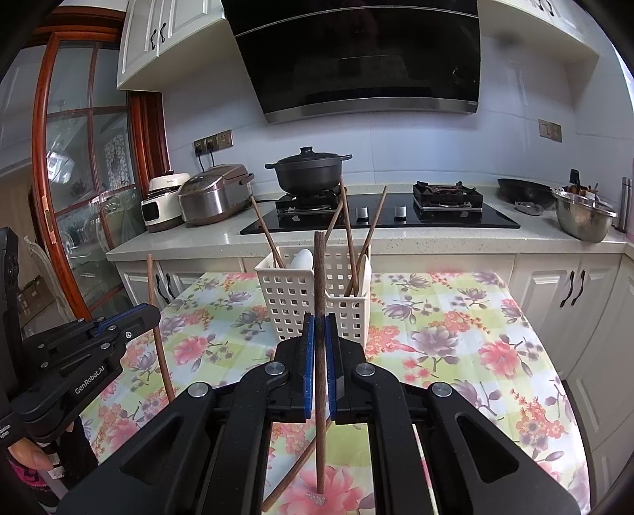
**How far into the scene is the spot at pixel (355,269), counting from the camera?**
34.6 cm

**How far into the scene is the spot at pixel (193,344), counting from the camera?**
40.4 cm

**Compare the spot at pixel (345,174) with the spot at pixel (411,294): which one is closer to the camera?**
The spot at pixel (411,294)

